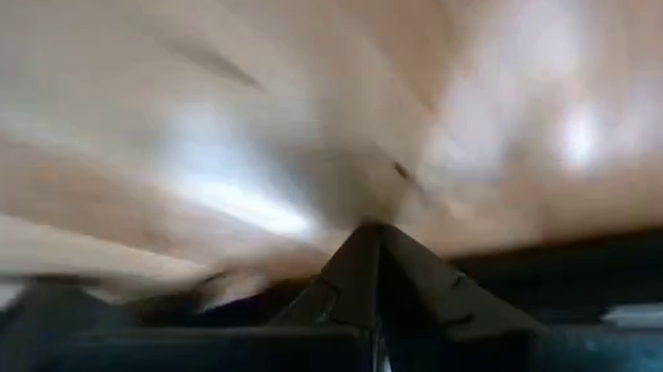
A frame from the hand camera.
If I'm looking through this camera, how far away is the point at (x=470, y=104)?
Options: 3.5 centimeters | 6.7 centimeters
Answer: 6.7 centimeters
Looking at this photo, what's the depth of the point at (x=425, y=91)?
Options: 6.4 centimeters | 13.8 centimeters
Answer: 6.4 centimeters
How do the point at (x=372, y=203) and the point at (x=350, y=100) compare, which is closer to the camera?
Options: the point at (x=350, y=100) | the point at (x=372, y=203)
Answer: the point at (x=350, y=100)
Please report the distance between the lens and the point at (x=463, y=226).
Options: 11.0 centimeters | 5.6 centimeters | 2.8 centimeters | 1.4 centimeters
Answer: 11.0 centimeters
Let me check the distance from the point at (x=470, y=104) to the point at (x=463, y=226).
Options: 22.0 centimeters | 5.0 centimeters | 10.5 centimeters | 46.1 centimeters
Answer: 5.0 centimeters
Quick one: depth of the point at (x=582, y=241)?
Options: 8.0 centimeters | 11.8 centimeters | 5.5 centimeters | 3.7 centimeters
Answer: 11.8 centimeters
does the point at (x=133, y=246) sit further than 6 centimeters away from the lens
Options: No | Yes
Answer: Yes
